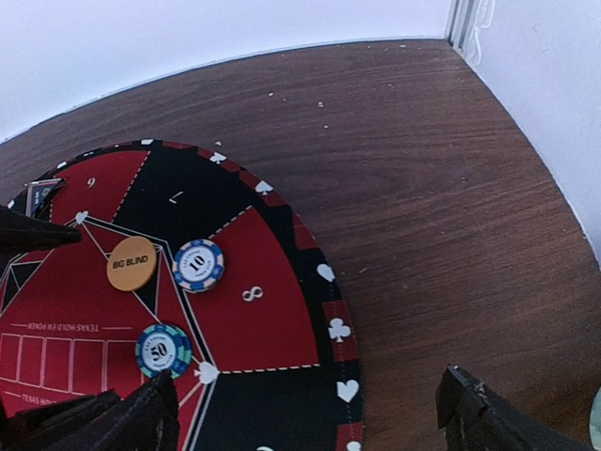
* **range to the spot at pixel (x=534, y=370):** 0.174 m
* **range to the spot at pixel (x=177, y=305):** 0.217 m
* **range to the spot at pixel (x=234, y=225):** 0.249 m
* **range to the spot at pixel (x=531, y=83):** 0.311 m
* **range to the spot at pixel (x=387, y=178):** 0.265 m
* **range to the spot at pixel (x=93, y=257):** 0.241 m
